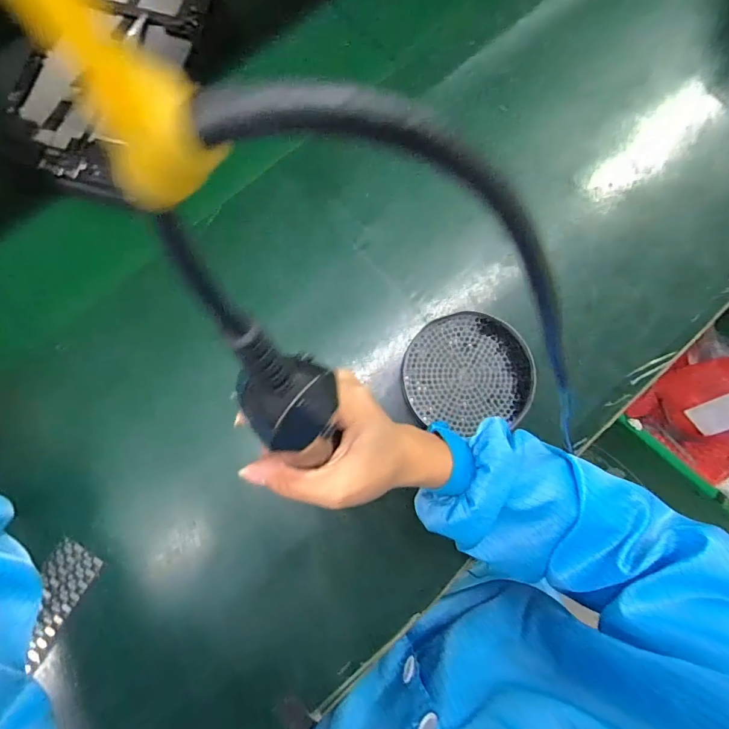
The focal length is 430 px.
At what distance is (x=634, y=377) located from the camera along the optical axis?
38.9cm

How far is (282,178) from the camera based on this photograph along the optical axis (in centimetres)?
40.6

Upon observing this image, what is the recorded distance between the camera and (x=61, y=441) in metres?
0.381

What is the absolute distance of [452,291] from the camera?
0.400 m

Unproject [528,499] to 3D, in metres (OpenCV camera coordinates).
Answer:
(0.116, 0.096, 0.304)

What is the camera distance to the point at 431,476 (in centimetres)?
28.4

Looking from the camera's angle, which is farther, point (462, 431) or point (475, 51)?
point (475, 51)

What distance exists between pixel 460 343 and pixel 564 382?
11.5 cm

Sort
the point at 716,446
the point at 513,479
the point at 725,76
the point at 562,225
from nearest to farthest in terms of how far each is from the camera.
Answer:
the point at 513,479
the point at 562,225
the point at 725,76
the point at 716,446

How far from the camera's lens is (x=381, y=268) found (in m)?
0.401

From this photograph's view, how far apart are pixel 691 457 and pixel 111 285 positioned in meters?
0.805

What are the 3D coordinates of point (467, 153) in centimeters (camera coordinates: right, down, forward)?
(9.9, -20.2, 40.8)

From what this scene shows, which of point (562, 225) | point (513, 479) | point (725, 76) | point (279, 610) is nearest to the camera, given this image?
point (513, 479)

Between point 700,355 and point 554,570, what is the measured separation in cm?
46.6

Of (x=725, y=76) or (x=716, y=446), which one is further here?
(x=716, y=446)

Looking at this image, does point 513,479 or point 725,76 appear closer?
point 513,479

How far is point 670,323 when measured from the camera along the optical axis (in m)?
0.389

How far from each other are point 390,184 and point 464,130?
0.316 feet

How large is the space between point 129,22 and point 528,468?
54.5cm

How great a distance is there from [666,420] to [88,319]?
0.770 meters

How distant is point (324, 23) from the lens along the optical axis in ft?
1.464

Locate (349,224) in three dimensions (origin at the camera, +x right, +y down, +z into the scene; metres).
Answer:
(-0.014, -0.132, 0.403)

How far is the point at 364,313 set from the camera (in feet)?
1.292
